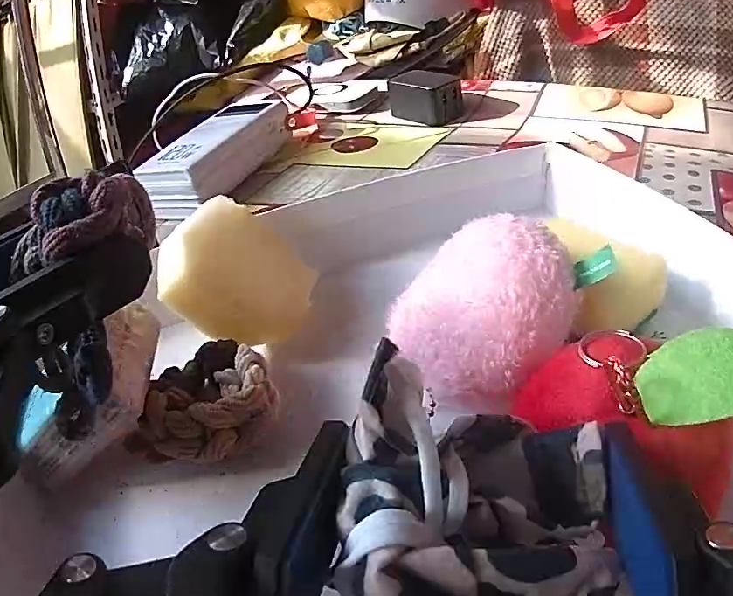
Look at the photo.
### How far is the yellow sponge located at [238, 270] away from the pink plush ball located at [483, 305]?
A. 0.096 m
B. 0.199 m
A

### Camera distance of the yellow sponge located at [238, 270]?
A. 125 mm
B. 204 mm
B

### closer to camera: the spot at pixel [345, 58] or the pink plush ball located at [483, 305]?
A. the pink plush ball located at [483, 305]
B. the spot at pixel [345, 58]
A

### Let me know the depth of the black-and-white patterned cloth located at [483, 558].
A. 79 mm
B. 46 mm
A

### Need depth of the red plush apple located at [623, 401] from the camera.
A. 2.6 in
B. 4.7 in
B

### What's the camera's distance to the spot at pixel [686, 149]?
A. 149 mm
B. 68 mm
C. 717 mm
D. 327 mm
D

